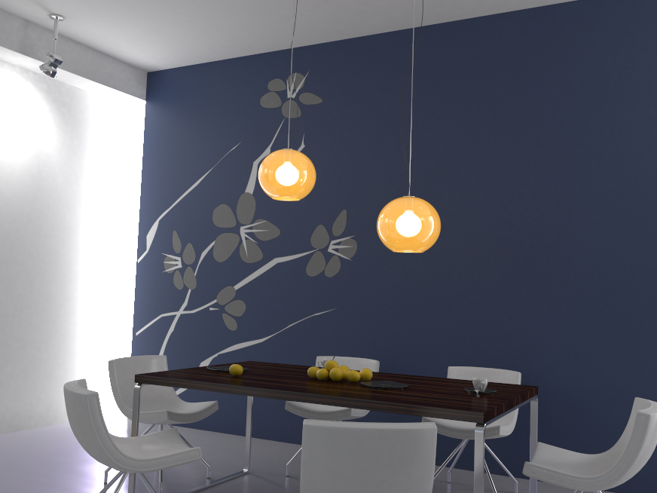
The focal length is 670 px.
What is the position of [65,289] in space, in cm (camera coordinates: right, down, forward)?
(-248, 40, 640)

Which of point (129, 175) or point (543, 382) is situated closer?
point (543, 382)

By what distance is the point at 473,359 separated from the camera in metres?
5.03

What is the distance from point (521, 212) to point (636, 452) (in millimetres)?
2338

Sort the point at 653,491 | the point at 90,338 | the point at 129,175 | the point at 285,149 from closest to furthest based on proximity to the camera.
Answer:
the point at 285,149
the point at 653,491
the point at 90,338
the point at 129,175

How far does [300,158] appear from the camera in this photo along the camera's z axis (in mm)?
4036

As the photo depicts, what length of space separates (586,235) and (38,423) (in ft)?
16.3

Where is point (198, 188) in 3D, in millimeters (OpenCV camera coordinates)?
(-1249, -562, 6470)

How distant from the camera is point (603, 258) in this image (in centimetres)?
463

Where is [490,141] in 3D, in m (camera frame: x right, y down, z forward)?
(1.25, -0.81, 5.10)

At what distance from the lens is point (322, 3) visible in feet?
16.8

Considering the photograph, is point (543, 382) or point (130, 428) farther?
point (130, 428)

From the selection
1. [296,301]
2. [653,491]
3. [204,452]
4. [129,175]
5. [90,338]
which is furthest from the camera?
[129,175]

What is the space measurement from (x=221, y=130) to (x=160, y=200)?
97 cm

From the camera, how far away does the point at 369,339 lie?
5.46 m

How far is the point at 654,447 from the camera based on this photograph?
302 centimetres

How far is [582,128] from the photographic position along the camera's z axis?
4.78 metres

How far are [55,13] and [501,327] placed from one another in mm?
4370

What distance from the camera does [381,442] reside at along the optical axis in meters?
2.41

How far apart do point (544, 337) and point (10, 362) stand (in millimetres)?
4473

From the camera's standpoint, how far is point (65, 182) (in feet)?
21.0

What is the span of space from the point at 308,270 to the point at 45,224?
2.49 metres

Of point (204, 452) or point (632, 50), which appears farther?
point (204, 452)
